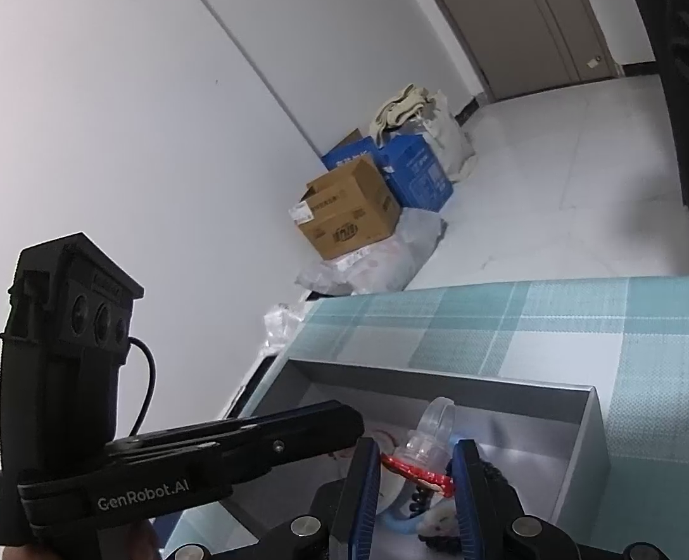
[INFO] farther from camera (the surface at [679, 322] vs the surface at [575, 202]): surface at [575, 202]
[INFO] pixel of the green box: Not in view.
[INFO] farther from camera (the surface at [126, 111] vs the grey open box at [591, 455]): surface at [126, 111]
